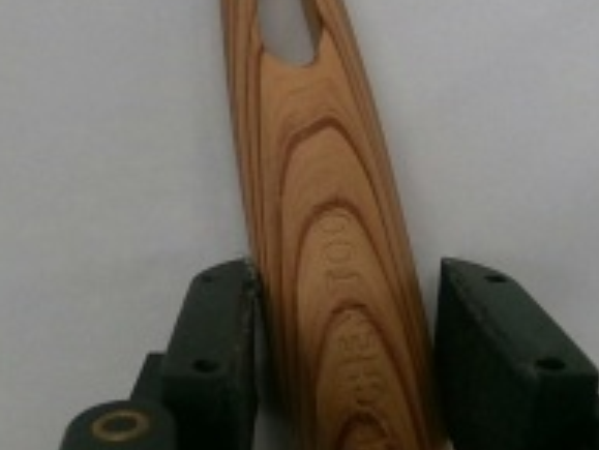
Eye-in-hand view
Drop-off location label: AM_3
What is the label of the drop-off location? AM_3
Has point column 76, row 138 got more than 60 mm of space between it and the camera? yes
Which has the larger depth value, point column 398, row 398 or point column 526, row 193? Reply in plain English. Point column 526, row 193 is the more distant one.
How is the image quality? Slightly blurry and rather dim
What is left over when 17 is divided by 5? The remainder is 2.
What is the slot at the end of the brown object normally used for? Hanging it up
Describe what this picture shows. A brown wood-grain handle with a slot near its end lies between two dark gripper jaws against a plain pale grey background.
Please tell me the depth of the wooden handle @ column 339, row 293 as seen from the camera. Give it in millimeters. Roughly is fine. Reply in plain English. Approximately 86 mm.
